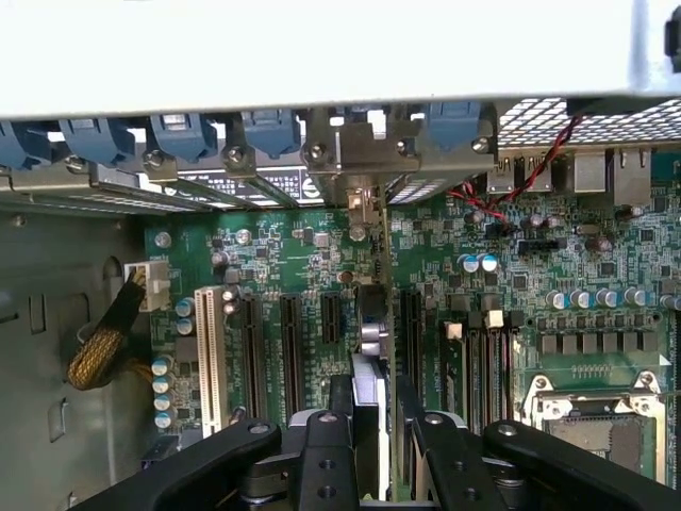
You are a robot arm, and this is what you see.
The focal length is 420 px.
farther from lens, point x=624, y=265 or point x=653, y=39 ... point x=624, y=265
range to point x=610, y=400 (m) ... 0.22
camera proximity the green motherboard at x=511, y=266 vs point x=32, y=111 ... point x=32, y=111
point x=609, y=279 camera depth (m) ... 0.21
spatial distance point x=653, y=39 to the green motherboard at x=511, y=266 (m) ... 0.16
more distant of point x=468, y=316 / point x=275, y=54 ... point x=468, y=316
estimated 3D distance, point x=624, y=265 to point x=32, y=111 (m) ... 0.25
